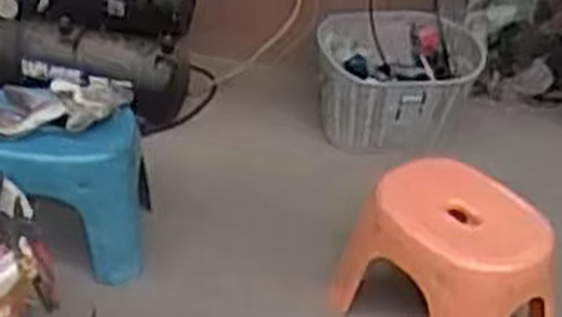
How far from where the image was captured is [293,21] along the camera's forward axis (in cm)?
233.4

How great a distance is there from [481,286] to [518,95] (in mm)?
916

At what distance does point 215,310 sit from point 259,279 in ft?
0.36

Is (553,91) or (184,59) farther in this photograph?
(553,91)

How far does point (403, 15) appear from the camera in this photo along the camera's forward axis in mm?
2199

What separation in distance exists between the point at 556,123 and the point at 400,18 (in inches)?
16.15

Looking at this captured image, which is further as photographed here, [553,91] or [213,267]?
[553,91]

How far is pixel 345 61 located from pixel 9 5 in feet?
2.17

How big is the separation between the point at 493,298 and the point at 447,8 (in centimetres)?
106.6

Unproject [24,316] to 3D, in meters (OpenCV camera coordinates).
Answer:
(-0.377, 0.232, 1.551)

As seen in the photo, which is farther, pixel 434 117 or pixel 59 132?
pixel 434 117

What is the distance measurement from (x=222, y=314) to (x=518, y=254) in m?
0.55

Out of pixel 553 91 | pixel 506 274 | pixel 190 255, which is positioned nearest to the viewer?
pixel 506 274

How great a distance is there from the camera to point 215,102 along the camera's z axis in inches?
90.57

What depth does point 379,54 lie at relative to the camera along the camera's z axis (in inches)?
83.07

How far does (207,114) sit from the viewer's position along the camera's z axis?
90.12 inches

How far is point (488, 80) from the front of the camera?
93.76 inches

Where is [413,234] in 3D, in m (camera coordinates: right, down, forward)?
(0.198, 0.114, 1.620)

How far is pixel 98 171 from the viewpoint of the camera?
166.1 centimetres

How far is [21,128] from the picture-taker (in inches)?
64.98

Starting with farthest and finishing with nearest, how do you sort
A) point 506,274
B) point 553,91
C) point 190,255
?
point 553,91, point 190,255, point 506,274

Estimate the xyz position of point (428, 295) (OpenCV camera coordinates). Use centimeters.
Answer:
(21.6, 20.2, 159.2)

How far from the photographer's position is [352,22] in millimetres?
2176
